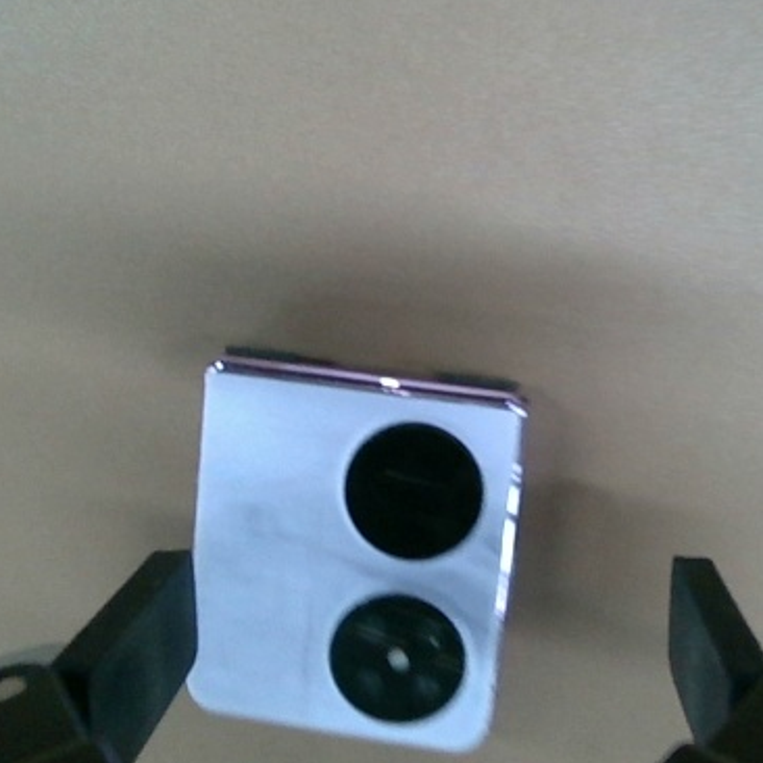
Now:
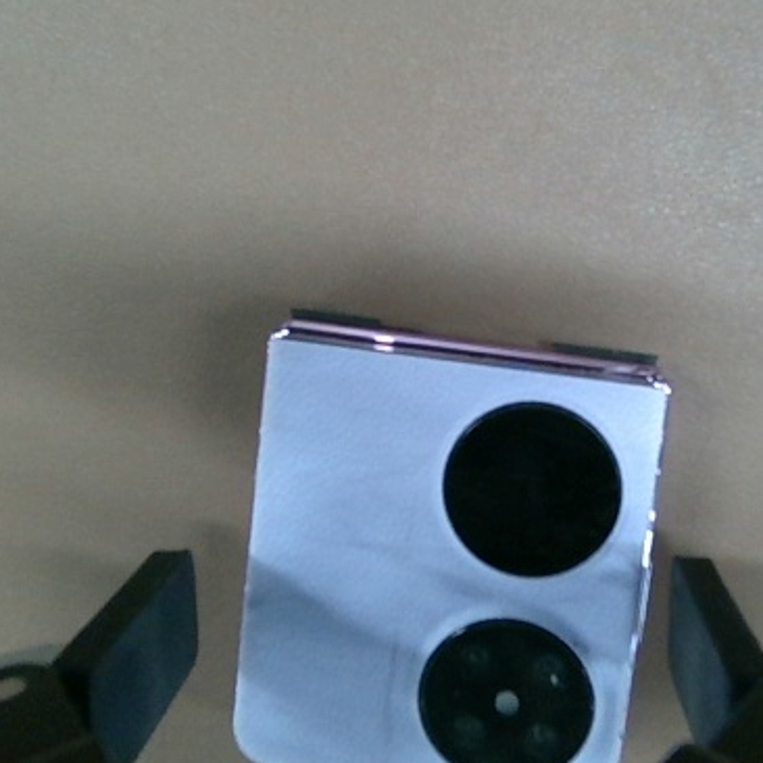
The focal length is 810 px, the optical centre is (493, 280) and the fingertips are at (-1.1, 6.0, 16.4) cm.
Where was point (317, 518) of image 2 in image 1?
[245, 513]
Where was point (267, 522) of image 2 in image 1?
[207, 516]
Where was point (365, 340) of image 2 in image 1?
[281, 372]
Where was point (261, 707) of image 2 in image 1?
[209, 664]
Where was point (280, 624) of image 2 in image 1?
[219, 598]
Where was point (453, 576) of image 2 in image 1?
[353, 560]
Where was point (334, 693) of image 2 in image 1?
[264, 653]
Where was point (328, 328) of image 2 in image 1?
[252, 362]
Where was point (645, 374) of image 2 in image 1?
[506, 398]
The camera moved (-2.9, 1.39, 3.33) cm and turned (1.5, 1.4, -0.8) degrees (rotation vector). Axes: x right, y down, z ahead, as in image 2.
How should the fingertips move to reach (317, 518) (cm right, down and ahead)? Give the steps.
In image 1: (245, 513)
Lens distortion: small
With the camera's turn undone = (245, 513) rotated by (-1.5, -1.4, 0.8) degrees = (218, 534)
Parallax in x = 218 - 317 = -99 px
Pixels from centre = 218 - 493 = -275 px
Depth = (focal length × move right - pixels from centre × move ahead) / parallax = (810 × (-2.9) - (-275) × 3.33) / (-99) = (-2349 - (-915.75)) / (-99) = -1433.25 / (-99) = 14.5 cm
Right of the camera = (x - centre x) × depth / focal length = (317 - 493) × 14.5 / 810 = -3.2 cm
Down from the camera = (y - centre y) × depth / focal length = (518 - 280) × 14.5 / 810 = 4.3 cm
Offset = (right, down, depth) - fingertips = (-3.2, 4.3, 14.5) - (-1.1, 6.0, 16.4) = (-2.1, -1.7, -1.9) cm
Is that point where the fingertips would close? no
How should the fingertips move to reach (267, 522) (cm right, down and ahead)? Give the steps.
In image 1: (207, 516)
Lens distortion: small
With the camera's turn undone = (207, 516) rotated by (-1.5, -1.4, 0.8) degrees = (179, 537)
Parallax in x = 179 - 267 = -88 px
Pixels from centre = 179 - 493 = -314 px
Depth = (focal length × move right - pixels from centre × move ahead) / parallax = (810 × (-2.9) - (-314) × 3.33) / (-88) = (-2349 - (-1045.62)) / (-88) = -1303.38 / (-88) = 14.8 cm
Right of the camera = (x - centre x) × depth / focal length = (267 - 493) × 14.8 / 810 = -4.1 cm
Down from the camera = (y - centre y) × depth / focal length = (522 - 280) × 14.8 / 810 = 4.4 cm
Offset = (right, down, depth) - fingertips = (-4.1, 4.4, 14.8) - (-1.1, 6.0, 16.4) = (-3.0, -1.6, -1.6) cm
Is that point where the fingertips would close? maybe
